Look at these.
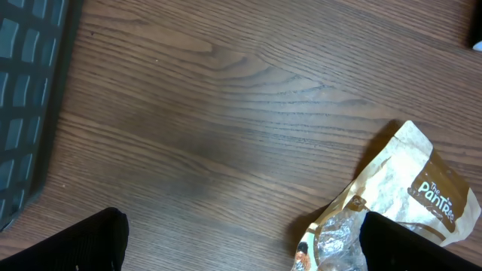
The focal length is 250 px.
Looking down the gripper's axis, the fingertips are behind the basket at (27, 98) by 123 millimeters.
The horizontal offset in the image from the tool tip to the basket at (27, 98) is 177 millimeters to the left.
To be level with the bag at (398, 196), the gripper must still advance 137 millimeters.
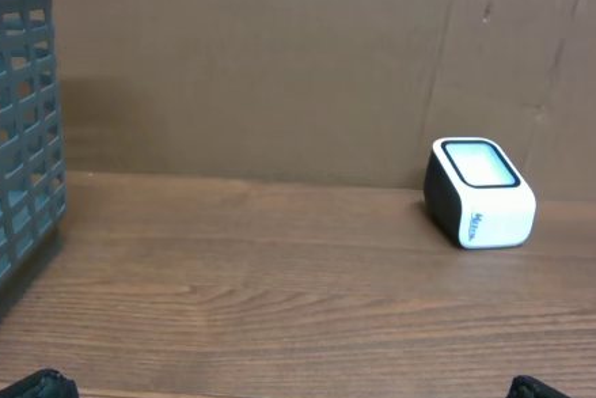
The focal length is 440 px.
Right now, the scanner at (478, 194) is 432 millimeters from the gripper tips.
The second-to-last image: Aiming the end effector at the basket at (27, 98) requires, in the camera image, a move up.
